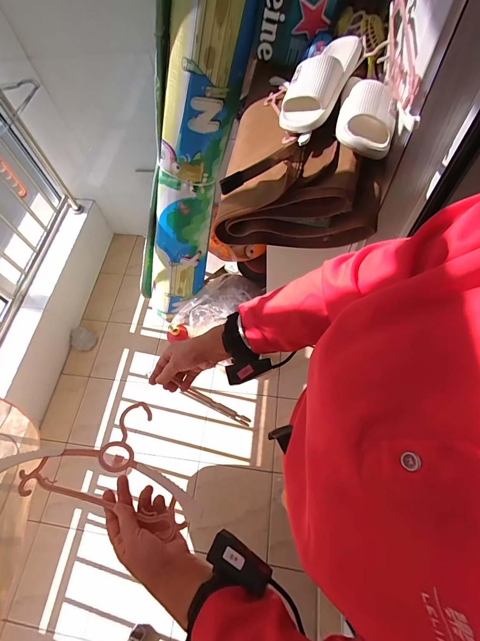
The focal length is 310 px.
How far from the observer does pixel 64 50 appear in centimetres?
107.1

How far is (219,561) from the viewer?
33.0 centimetres

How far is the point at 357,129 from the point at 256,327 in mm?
421

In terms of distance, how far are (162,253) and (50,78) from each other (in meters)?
0.776

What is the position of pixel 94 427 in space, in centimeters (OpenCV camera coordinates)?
(-64.9, 47.7, 133.3)

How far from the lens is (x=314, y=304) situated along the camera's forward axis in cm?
36.8

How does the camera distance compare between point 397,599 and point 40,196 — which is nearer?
point 397,599

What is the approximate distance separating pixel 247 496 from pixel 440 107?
1281 mm

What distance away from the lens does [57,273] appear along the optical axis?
144.3 centimetres

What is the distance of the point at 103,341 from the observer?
1492mm

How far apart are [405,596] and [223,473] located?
1164mm

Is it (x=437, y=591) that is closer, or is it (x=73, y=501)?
(x=437, y=591)

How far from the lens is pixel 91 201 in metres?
1.575

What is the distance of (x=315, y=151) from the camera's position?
627 millimetres

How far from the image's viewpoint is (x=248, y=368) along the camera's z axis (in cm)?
44.8

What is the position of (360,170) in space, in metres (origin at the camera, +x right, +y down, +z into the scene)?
(0.235, -0.293, 0.618)

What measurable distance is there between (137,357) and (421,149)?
4.275 feet

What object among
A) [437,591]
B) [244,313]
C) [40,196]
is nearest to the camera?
[437,591]

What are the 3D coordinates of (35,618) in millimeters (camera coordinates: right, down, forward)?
(-742, 1078, 1062)

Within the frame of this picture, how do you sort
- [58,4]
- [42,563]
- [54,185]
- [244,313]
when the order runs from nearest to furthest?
[244,313] → [58,4] → [42,563] → [54,185]

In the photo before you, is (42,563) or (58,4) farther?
(42,563)

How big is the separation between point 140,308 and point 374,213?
4.030 ft

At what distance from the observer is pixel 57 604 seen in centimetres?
106.5
